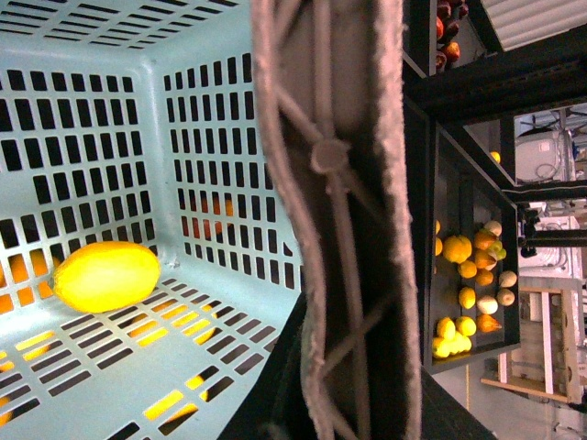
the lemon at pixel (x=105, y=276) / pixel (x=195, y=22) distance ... 19.5 cm
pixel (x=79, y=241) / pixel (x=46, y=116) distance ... 9.9 cm
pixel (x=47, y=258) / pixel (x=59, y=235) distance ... 2.0 cm
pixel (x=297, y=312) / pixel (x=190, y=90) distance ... 25.3 cm
